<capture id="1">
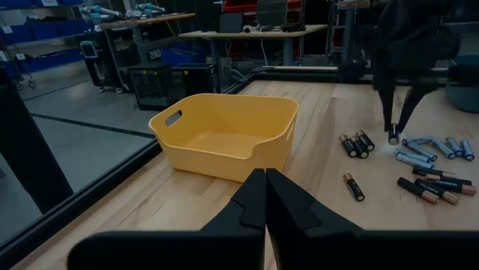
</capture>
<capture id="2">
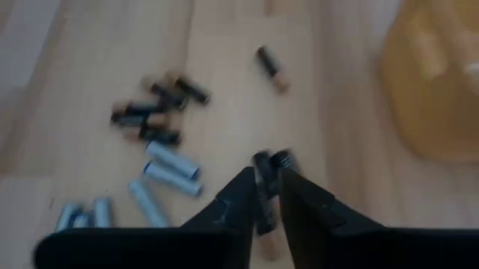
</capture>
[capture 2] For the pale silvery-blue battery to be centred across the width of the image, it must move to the right.
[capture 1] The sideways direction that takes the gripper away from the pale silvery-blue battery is left.
